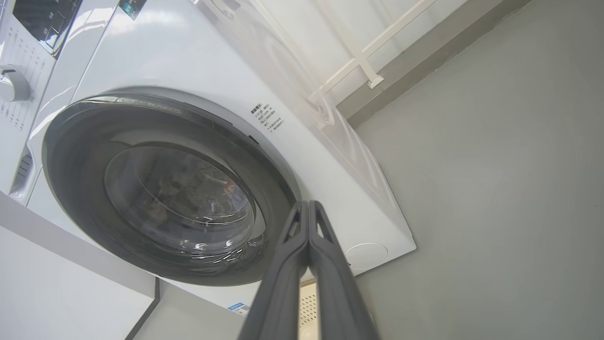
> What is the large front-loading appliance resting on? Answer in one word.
Floor
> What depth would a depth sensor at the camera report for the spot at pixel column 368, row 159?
The depth is 64.2 centimetres.
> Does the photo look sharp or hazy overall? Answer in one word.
Hazy
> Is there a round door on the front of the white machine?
Yes, the white machine has a round door on its front.
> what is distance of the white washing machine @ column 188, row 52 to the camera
About 29.5 centimetres from the camera.
